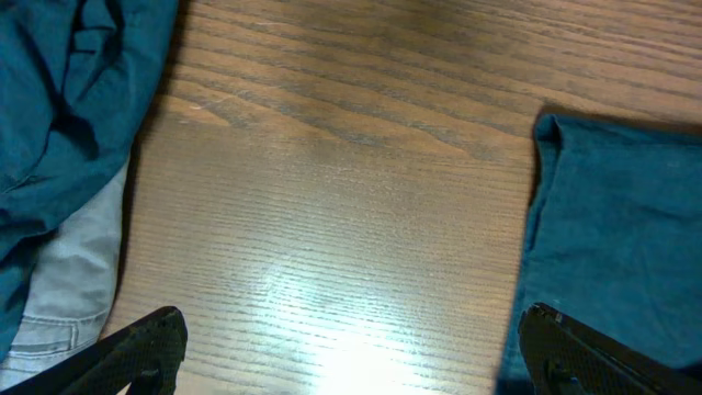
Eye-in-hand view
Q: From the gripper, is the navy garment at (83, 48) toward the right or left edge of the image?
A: left
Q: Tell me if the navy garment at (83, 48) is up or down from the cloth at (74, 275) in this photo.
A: up
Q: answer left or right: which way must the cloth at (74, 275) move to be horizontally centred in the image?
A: right
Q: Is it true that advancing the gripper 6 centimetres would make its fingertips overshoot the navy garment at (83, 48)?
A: nope
